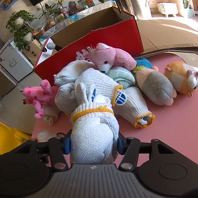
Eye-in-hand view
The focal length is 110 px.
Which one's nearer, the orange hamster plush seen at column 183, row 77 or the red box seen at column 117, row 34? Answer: The orange hamster plush.
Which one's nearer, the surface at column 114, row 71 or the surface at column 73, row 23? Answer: The surface at column 114, row 71.
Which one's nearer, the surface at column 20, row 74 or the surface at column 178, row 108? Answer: The surface at column 178, row 108.
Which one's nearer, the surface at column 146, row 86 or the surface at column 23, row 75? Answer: The surface at column 146, row 86.
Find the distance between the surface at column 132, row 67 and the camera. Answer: 0.232 m.
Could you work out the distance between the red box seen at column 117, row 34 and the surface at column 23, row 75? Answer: 1.999 m.
